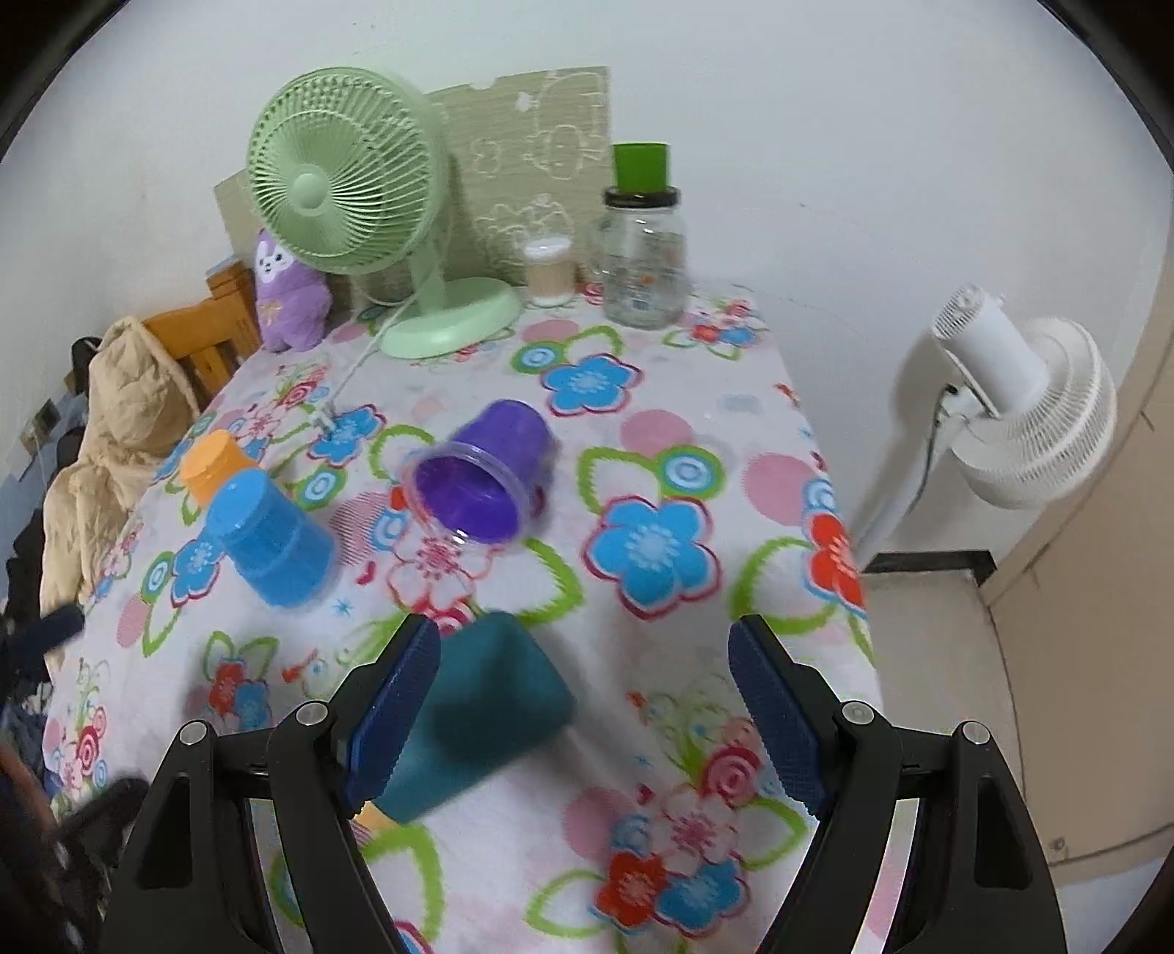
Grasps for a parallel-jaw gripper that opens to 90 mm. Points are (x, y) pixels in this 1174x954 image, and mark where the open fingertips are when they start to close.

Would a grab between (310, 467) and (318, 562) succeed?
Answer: No

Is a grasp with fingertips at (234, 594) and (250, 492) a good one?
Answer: Yes

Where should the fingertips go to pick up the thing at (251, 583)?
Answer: [[241, 591], [285, 479]]

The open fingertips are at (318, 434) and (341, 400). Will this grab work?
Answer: No

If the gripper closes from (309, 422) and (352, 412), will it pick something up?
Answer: Yes

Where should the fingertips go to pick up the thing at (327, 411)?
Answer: [[304, 432], [349, 421]]

